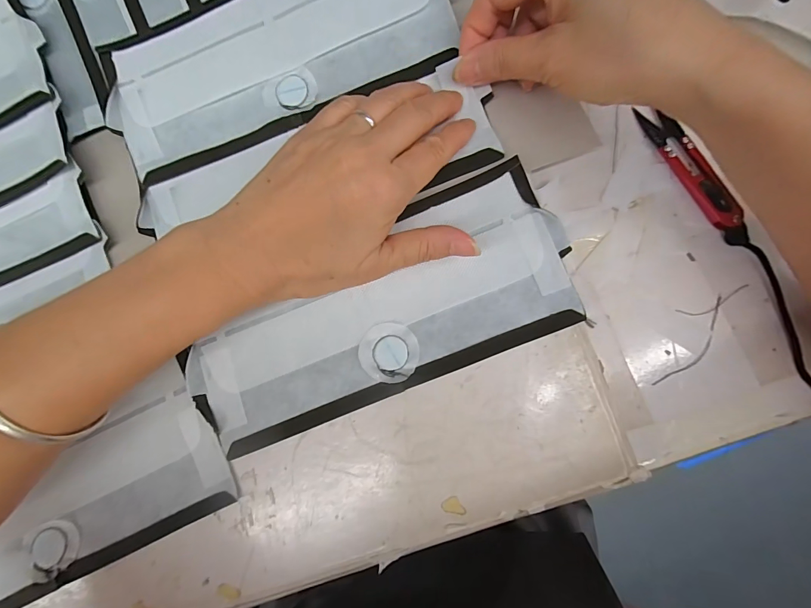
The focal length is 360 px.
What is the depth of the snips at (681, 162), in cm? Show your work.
Edge pixels: (635, 108), (726, 231)
Real size ~ 10.2 cm
Size in pixels = sqrt((726 - 635)**2 + (231 - 108)**2) = 153 px
Distance from the camera = focal length * real size / size in pixels = 360 * 10.2 / 153 = 24.0 cm
